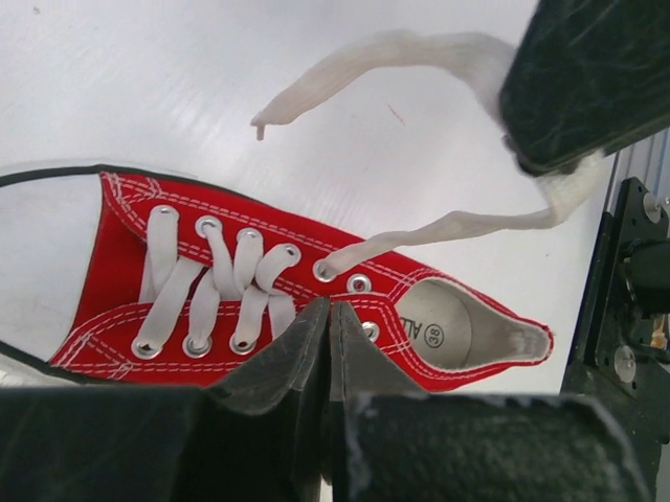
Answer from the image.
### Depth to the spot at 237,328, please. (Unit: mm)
The spot at 237,328 sits about 157 mm away.

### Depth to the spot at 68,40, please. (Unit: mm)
The spot at 68,40 sits about 202 mm away.

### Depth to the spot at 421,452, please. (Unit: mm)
The spot at 421,452 sits about 31 mm away.

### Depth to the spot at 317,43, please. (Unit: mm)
The spot at 317,43 sits about 271 mm away.

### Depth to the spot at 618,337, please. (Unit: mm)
The spot at 618,337 sits about 356 mm away.

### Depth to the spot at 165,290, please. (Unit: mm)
The spot at 165,290 sits about 156 mm away.

